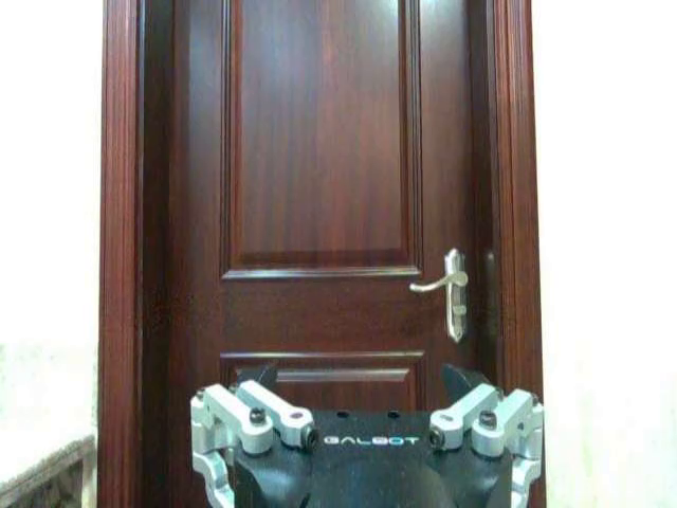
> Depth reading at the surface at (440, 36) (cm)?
77.1 cm
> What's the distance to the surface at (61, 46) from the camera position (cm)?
70.3 cm
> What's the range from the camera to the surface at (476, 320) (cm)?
72.2 cm
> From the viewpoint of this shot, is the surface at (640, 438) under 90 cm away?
yes
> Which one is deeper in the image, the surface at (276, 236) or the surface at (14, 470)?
the surface at (276, 236)
